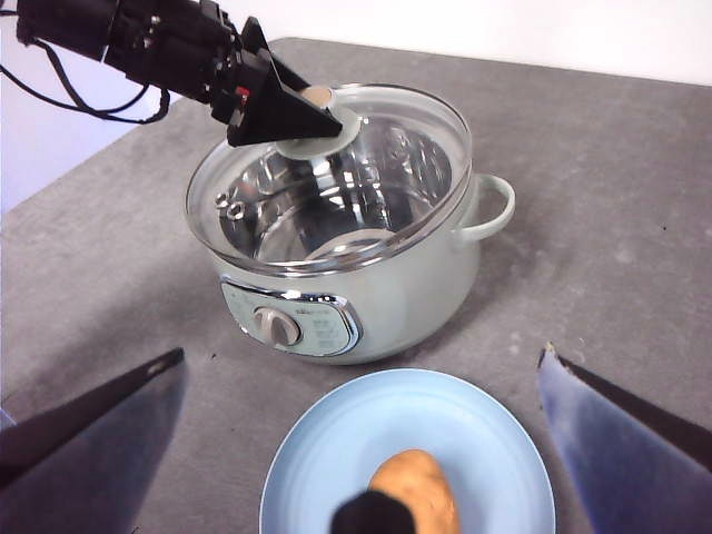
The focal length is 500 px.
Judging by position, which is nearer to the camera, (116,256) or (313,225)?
(313,225)

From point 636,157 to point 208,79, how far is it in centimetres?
47.2

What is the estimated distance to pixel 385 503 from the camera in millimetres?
313

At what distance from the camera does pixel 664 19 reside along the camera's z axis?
61.2cm

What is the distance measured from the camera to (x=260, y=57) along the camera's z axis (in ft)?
1.217

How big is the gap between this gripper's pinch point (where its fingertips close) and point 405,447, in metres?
0.282

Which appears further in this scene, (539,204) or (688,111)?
(688,111)

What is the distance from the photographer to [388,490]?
31.7 cm

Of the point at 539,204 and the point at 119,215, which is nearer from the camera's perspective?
the point at 539,204

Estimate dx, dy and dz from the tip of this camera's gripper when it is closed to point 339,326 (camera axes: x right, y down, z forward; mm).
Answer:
(-19, 20, 245)

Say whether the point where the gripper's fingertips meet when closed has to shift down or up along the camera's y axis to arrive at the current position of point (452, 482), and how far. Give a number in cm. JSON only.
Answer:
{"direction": "down", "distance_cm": 13.2}

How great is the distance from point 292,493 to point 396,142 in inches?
12.34

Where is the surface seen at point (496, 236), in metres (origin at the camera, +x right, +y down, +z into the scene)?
(0.140, -0.031, 0.532)

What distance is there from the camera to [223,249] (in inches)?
15.58

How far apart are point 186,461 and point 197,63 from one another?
0.313 m

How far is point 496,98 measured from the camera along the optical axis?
2.342 feet

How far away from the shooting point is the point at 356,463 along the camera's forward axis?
1.270 feet

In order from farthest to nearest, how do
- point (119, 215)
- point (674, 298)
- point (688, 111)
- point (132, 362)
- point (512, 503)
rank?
point (119, 215) > point (688, 111) > point (132, 362) > point (674, 298) > point (512, 503)

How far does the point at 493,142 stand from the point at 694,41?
10.50 inches

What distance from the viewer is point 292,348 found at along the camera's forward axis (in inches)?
16.00

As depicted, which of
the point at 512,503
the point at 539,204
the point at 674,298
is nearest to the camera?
the point at 512,503

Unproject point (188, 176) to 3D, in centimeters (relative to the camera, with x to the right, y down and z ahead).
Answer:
(-25.5, -12.9, 72.7)

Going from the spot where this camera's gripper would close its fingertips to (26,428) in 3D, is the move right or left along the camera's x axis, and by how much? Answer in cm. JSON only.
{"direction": "left", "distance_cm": 5.8}

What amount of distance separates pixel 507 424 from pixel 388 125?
0.281 metres

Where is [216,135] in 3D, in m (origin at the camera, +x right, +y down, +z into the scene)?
(-0.236, -0.207, 0.798)

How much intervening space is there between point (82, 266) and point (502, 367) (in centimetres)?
51.5

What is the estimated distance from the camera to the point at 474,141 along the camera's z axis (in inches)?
25.76
